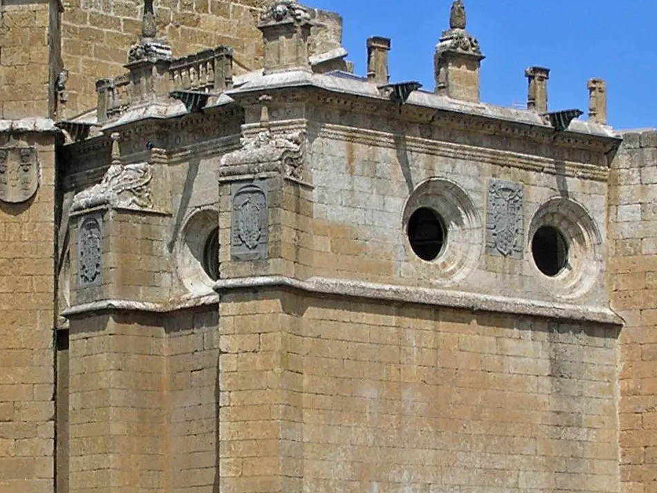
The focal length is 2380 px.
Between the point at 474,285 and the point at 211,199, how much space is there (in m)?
4.00

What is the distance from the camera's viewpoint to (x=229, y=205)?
32480mm

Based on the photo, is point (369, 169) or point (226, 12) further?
point (226, 12)

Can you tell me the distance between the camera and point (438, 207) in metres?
34.6

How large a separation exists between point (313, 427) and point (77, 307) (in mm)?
4384

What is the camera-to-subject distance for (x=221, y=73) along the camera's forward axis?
34429 mm

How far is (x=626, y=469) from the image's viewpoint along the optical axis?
3567 cm

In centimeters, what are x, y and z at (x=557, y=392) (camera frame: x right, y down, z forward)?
(336, 215, 3526)

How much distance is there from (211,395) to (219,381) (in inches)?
45.5

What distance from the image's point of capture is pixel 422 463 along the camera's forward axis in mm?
33549

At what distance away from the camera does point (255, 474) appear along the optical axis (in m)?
31.7

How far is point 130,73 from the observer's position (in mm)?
35922

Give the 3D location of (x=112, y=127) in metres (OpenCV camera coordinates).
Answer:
(-3.21, -1.77, 35.37)

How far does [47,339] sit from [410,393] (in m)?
5.94

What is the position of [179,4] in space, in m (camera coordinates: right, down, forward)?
(-2.46, -3.98, 39.15)

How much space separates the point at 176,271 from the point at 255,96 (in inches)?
128

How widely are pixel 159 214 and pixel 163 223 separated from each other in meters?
0.15

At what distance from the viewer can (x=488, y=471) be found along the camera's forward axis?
34.2m

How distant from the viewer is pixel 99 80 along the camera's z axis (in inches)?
1461
